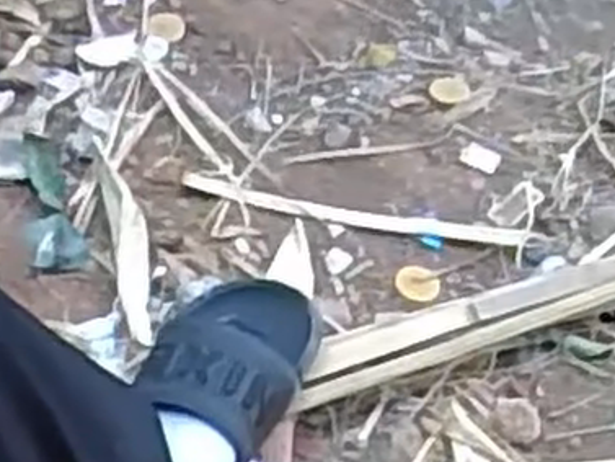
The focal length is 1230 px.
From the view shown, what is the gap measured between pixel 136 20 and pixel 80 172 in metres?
0.21

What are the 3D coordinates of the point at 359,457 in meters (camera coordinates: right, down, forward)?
(0.040, 0.172, 0.932)

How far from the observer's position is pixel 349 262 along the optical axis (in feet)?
3.42

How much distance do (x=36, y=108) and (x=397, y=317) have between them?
38.8 cm

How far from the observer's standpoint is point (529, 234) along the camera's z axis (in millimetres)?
1048

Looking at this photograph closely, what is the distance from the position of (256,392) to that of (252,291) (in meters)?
0.09

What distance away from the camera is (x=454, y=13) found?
1.22m

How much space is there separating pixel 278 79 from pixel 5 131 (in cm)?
25.3

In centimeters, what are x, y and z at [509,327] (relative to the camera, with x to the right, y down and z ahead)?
(15.7, 7.5, 95.1)

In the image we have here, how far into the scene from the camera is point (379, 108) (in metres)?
1.14

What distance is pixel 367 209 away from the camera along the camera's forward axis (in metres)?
1.07

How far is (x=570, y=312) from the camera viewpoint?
3.141 ft

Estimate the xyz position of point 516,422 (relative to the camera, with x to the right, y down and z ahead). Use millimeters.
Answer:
(161, 147, 946)

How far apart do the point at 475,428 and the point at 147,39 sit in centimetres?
50.1

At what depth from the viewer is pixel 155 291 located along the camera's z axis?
1013mm

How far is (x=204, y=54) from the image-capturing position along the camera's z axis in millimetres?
1177

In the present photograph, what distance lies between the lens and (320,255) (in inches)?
41.12

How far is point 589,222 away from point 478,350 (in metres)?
0.18
